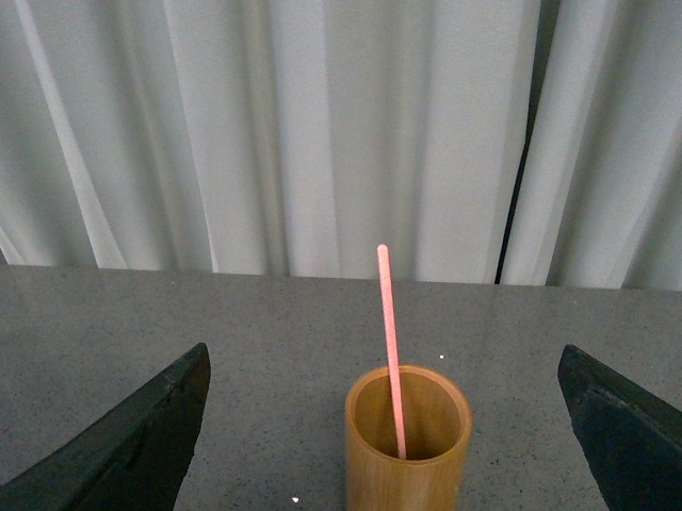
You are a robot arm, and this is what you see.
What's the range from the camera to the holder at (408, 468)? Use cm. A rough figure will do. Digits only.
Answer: 24
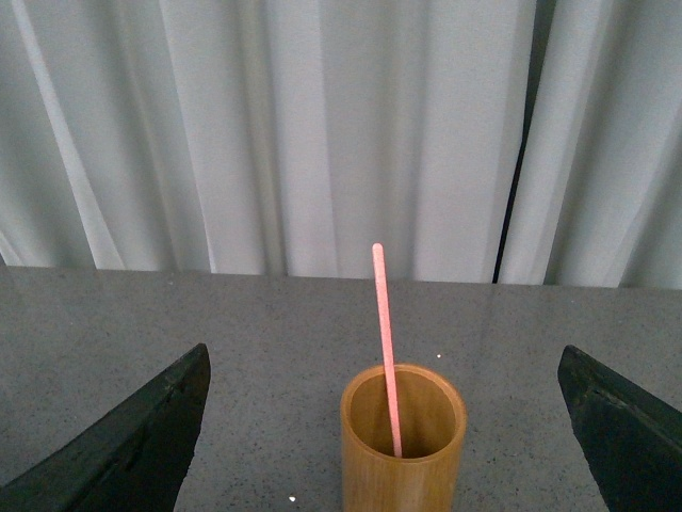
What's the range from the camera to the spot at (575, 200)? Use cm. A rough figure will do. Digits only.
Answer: 61
